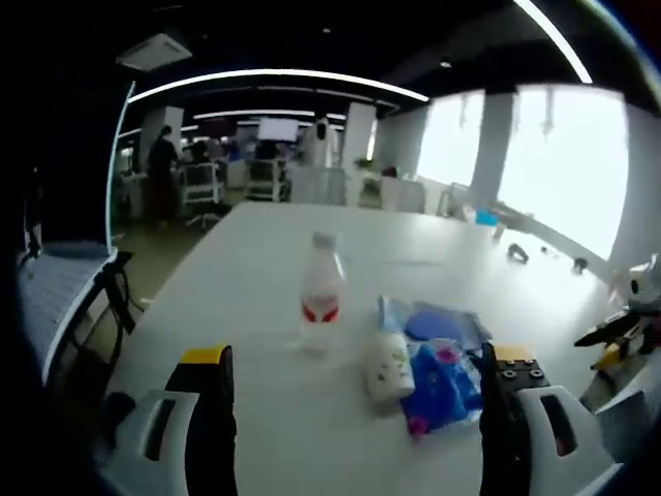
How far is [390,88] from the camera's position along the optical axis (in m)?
3.33

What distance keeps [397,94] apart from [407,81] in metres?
0.86

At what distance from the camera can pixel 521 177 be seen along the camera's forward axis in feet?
6.46

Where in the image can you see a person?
(162, 165)

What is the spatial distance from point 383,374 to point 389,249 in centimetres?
50.0

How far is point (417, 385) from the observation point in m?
0.23

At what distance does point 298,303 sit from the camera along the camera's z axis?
39.5 centimetres

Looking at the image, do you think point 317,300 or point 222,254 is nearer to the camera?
point 317,300

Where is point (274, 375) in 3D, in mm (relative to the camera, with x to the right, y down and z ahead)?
(-100, 162, 246)

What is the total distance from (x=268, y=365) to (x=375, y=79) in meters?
4.78

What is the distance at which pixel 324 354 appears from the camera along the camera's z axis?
29.5cm

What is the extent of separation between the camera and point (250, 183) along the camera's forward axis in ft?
8.16

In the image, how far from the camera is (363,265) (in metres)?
0.57

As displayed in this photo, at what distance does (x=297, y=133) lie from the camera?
2.90 meters

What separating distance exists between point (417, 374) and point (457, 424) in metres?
0.09

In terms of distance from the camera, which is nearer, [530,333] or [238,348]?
[238,348]

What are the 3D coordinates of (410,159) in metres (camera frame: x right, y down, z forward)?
(1.366, -2.101, 4.486)

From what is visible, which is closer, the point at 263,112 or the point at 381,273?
the point at 381,273
